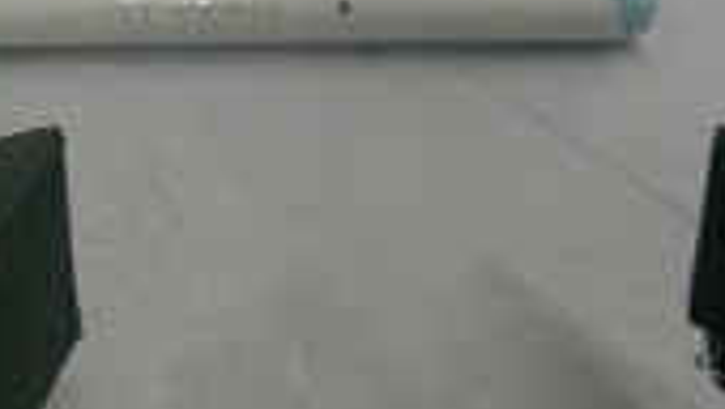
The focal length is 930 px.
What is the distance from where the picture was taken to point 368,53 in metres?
0.150

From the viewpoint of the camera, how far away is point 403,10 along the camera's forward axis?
0.471 feet

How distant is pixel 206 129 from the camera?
0.461 ft

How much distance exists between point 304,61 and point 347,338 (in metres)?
0.048

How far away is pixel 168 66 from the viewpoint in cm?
14.7

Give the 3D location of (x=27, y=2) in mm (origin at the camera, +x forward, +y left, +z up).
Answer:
(139, 52, 32)

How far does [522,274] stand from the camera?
131 mm

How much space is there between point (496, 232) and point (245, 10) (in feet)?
0.167

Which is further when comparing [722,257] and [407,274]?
[407,274]

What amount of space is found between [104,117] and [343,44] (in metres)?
0.040

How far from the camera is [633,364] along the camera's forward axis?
0.125 m

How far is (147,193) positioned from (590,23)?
7.4 centimetres

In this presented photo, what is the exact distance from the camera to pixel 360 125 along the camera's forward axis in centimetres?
14.2

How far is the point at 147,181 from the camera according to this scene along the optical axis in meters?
0.135

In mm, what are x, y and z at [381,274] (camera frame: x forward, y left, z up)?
(129, -2, -9)

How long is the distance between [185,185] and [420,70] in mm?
42

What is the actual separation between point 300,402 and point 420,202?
0.034 m

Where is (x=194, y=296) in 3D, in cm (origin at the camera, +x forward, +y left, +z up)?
(12.6, 2.3, -1.2)

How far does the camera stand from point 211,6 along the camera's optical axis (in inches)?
5.57
